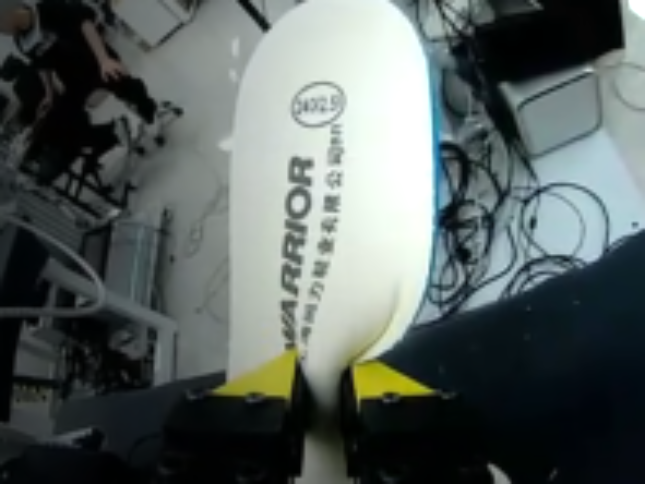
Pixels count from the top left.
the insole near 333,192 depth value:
13 centimeters
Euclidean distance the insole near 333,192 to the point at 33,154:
250 centimeters
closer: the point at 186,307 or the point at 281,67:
the point at 281,67
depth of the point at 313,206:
13 centimeters
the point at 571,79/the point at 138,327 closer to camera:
the point at 571,79
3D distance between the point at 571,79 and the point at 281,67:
90 centimeters
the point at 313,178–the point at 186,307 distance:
164 centimeters
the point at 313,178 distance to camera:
13 centimeters
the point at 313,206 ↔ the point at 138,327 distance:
169 centimeters
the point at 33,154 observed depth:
197 centimeters
